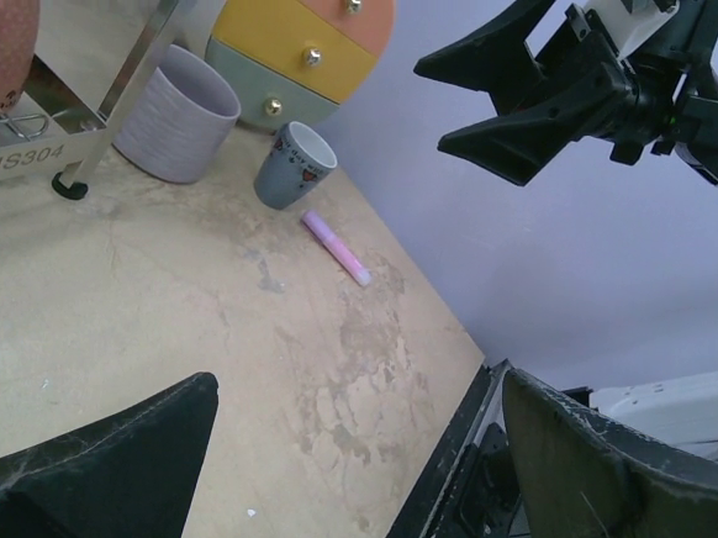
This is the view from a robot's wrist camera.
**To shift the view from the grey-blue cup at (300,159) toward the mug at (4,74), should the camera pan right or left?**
Left.

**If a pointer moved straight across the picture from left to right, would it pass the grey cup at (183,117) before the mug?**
No.

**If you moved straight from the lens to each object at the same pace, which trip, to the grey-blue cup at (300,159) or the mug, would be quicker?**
The mug.

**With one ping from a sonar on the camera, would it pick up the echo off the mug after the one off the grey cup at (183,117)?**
No.

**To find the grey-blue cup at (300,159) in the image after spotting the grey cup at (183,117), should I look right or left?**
Right.

